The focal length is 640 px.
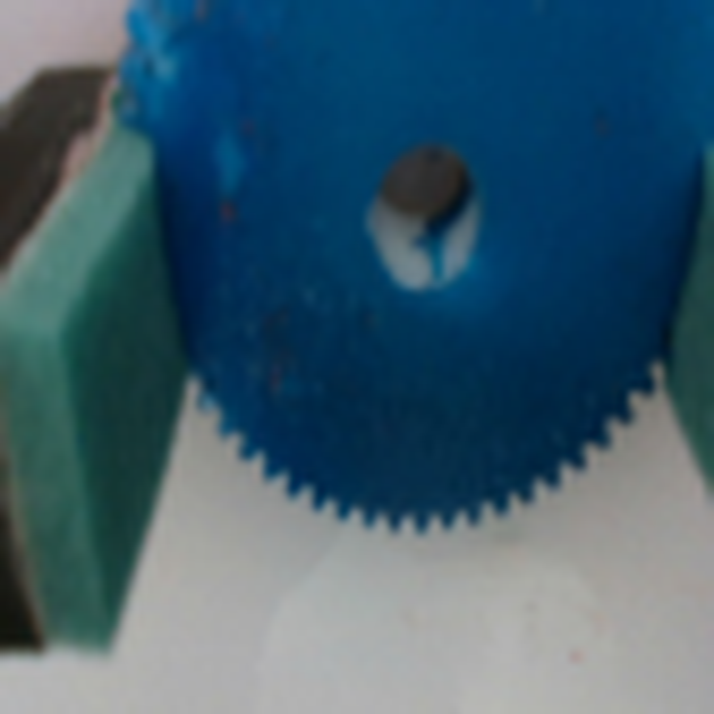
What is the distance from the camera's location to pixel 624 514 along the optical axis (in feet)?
1.018

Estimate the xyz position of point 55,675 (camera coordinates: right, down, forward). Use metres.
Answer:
(-0.189, 0.197, 0.352)

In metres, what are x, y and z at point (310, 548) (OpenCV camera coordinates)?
(-0.026, 0.097, 0.318)

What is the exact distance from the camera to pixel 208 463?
0.997 feet

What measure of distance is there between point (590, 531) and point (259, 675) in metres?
0.207

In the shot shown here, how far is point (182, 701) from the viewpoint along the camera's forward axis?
359 millimetres

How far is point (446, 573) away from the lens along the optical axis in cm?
32.1

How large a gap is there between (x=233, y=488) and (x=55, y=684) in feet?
0.634

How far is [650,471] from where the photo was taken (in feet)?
0.999

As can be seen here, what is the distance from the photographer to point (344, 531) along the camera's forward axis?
314 millimetres

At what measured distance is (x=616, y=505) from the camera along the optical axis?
1.013 feet

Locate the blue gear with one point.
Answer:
(403, 267)

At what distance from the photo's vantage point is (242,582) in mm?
329
